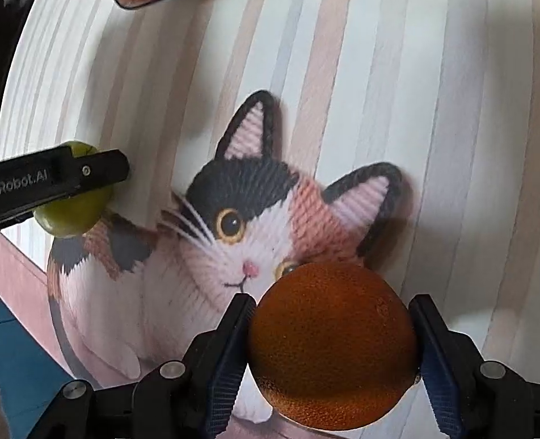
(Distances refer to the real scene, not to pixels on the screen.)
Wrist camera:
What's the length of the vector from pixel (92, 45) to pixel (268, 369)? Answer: approximately 0.269 m
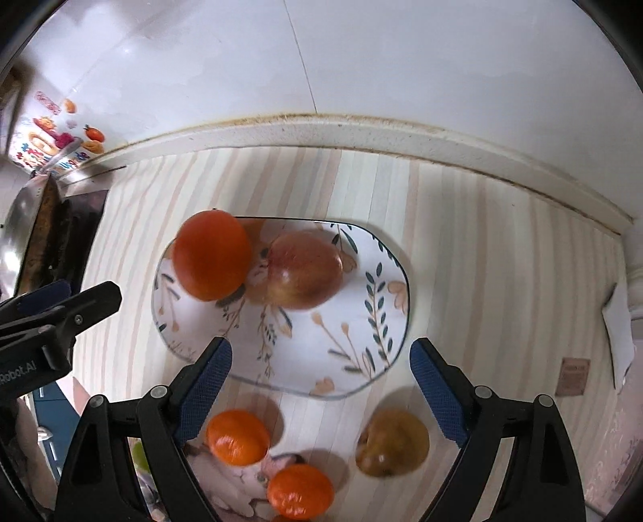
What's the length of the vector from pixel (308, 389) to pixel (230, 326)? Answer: approximately 0.104 m
